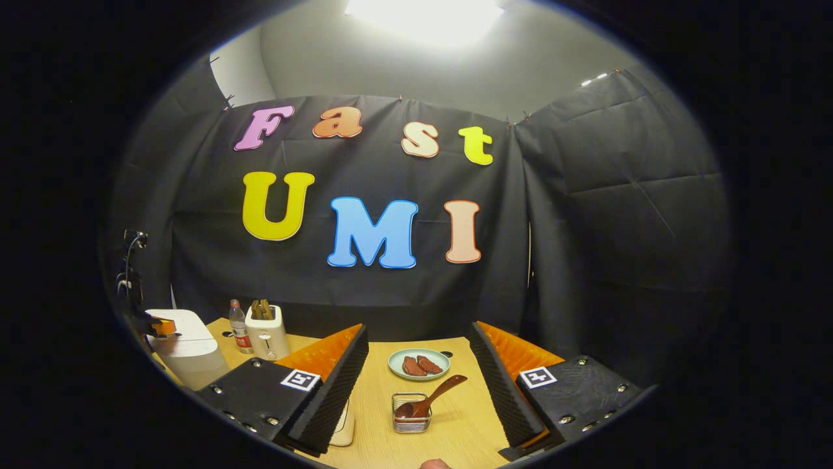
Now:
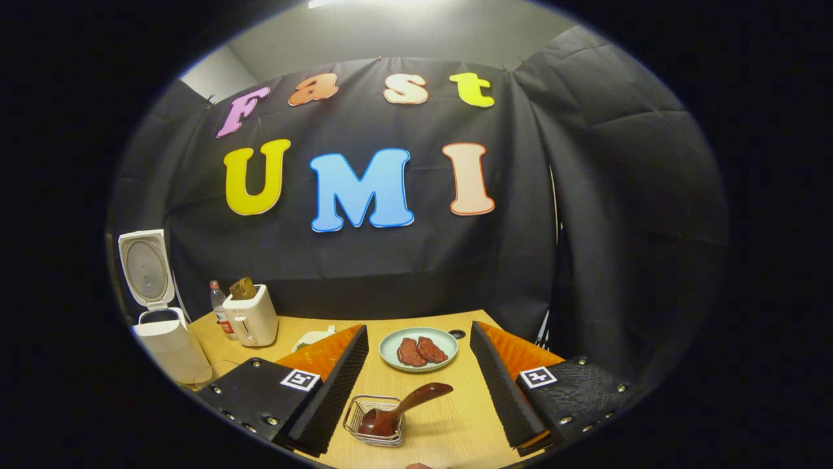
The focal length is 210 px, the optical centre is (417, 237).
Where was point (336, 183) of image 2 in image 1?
[353, 225]
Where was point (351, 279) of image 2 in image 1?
[358, 308]
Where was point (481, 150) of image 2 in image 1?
[476, 208]
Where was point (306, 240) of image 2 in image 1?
[320, 271]
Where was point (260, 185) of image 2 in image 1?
[281, 214]
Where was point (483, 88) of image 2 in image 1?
[485, 145]
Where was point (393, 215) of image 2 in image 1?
[399, 259]
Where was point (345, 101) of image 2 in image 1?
[367, 142]
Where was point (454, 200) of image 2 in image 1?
[449, 250]
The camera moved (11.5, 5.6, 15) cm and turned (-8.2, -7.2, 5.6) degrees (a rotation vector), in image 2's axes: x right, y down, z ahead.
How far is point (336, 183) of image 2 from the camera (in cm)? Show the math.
Same point in image 1: (353, 225)
Lens distortion: too large to triangulate
Depth by eye ≈ 64.4 cm
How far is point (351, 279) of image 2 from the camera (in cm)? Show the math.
Same point in image 1: (358, 308)
Lens distortion: too large to triangulate
Depth by eye ≈ 65.2 cm
